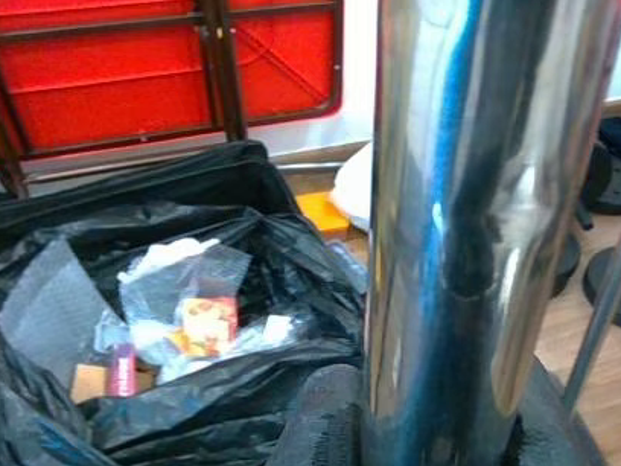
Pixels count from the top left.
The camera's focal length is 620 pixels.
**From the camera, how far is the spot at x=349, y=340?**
Approx. 76.1 cm.

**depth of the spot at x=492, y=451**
Approx. 6.1 cm.

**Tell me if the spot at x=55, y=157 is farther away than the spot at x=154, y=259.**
Yes.

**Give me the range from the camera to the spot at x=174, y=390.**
Approx. 72.3 cm.

